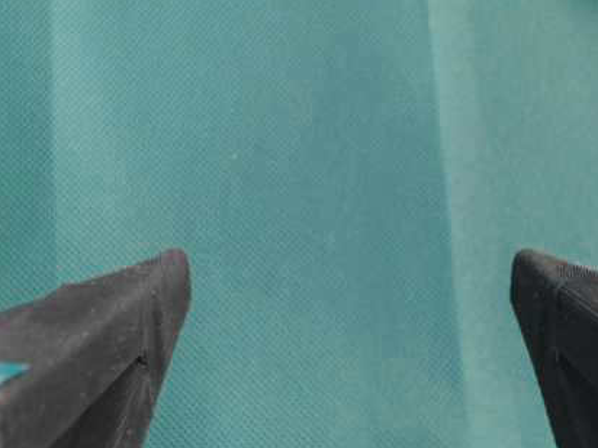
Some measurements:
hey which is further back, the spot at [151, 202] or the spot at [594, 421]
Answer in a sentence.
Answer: Out of the spot at [151, 202] and the spot at [594, 421], the one further from the camera is the spot at [151, 202].
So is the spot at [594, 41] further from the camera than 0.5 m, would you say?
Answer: Nope
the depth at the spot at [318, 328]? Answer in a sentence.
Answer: The distance from the camera to the spot at [318, 328] is 0.24 m.
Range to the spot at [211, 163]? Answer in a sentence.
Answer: The spot at [211, 163] sits 0.25 m from the camera.
